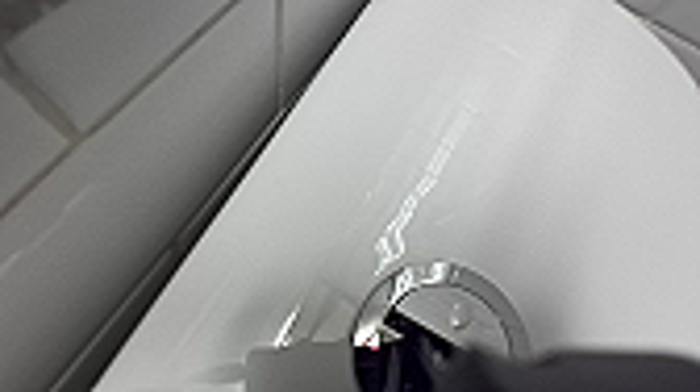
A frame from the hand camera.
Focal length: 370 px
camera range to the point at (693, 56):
0.26 meters
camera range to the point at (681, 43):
0.26 meters
